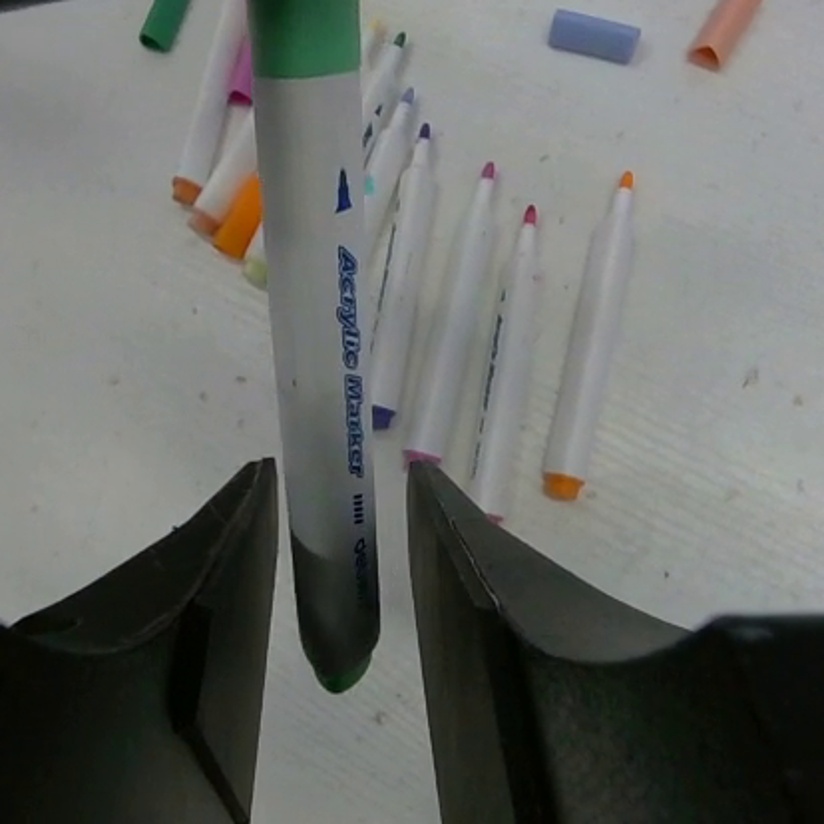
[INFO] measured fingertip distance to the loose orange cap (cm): 21.9
